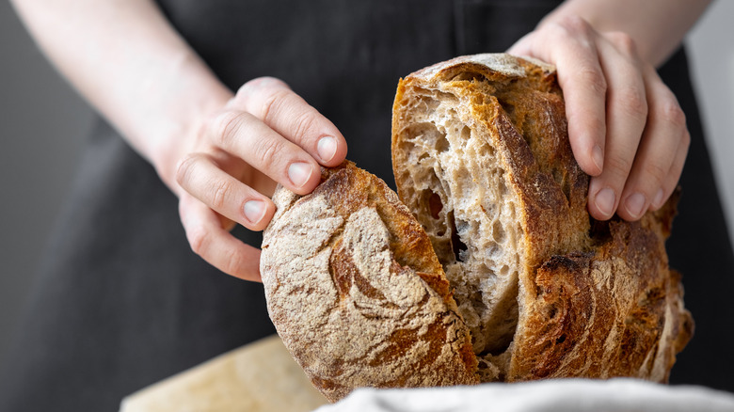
The range from the camera to the loaf of bread at x=471, y=250 is 43.8 cm.
Looking through the camera, the spot at x=326, y=327 is about 40.9 cm away.
The distance from the camera to the spot at x=576, y=204 is 44.6 cm.
The camera is separated from the spot at x=358, y=330 by 40.7 cm.
